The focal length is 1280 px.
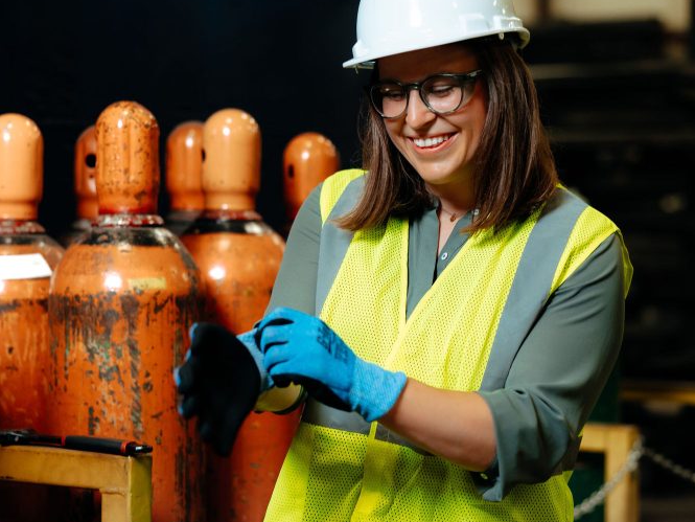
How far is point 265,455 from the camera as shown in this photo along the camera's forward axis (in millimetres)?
2763

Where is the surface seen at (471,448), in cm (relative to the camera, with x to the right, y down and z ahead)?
(16, 24, 162)

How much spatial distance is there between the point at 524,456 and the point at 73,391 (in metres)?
1.13

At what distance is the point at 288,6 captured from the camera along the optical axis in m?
4.16

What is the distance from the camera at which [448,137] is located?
181 centimetres

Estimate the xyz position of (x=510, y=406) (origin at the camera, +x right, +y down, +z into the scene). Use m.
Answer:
(0.21, 0.19, 1.62)

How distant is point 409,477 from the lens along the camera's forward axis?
1793 mm

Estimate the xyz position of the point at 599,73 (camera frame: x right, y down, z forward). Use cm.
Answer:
(160, -119, 812)

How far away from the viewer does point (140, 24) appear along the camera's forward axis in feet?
12.0

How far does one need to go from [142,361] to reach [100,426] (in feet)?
0.48

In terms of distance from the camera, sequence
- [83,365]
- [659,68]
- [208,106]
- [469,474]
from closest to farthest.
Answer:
[469,474] < [83,365] < [208,106] < [659,68]

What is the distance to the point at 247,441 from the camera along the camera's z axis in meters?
2.76

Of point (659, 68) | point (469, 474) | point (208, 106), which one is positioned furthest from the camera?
point (659, 68)

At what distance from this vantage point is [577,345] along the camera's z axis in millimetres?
1688

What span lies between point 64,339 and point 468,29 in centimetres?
109

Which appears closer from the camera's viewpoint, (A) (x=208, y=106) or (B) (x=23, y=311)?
(B) (x=23, y=311)

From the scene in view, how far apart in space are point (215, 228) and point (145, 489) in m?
0.78

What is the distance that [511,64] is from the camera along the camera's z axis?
1856 millimetres

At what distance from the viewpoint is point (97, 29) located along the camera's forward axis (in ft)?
11.6

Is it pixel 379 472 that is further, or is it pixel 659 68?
pixel 659 68

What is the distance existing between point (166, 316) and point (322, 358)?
95 cm

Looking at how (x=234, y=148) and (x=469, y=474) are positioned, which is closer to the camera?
(x=469, y=474)

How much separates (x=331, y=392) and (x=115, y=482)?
2.42ft
